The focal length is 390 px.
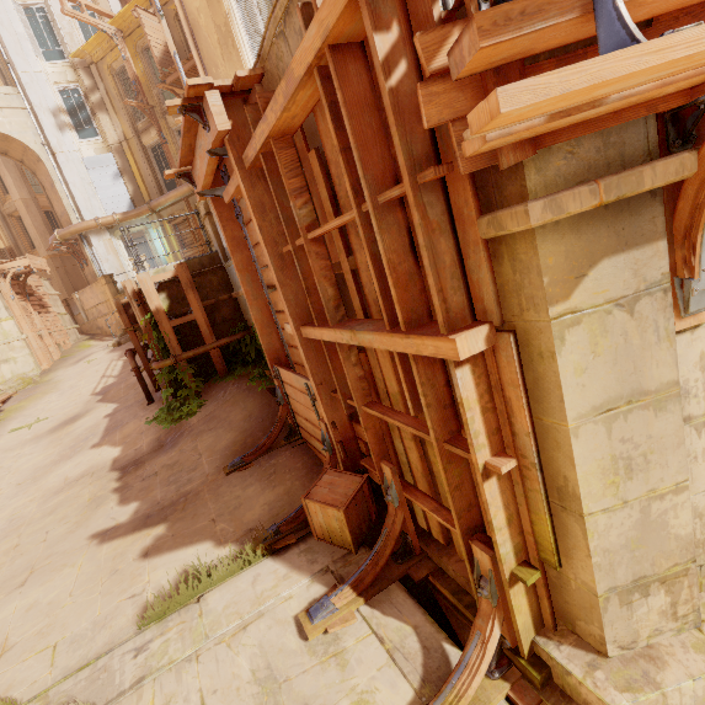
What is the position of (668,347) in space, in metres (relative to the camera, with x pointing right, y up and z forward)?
(1.73, 0.02, 2.20)

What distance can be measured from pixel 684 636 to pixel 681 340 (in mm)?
2005

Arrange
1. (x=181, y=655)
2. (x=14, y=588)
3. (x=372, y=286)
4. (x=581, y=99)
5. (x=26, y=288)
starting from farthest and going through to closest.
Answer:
1. (x=26, y=288)
2. (x=14, y=588)
3. (x=181, y=655)
4. (x=372, y=286)
5. (x=581, y=99)

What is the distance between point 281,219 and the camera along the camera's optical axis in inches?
155

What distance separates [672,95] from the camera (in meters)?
1.91

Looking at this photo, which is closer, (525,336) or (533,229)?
(533,229)

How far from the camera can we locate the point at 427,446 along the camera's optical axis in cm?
352

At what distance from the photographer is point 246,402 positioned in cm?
809

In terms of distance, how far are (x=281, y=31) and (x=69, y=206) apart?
2409 cm

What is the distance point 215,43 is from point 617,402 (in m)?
14.9

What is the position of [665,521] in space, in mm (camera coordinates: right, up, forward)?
(1924, -1043, 2442)

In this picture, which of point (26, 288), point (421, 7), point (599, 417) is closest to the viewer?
point (421, 7)

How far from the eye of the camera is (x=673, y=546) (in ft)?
8.18

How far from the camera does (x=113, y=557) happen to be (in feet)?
16.7

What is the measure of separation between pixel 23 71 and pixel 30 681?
1079 inches

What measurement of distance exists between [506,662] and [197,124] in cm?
596

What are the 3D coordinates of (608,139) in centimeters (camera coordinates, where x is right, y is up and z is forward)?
(121, 101, 192)

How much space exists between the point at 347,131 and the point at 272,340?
4397mm

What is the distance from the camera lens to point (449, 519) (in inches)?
132

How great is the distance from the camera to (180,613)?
13.4 feet

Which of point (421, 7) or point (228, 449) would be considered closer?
point (421, 7)

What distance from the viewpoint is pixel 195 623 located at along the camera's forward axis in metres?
3.93
